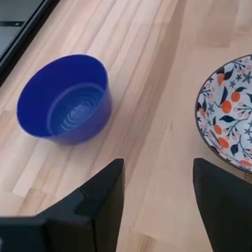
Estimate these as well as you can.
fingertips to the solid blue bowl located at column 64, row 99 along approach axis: 235 millimeters
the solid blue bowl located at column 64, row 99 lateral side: left
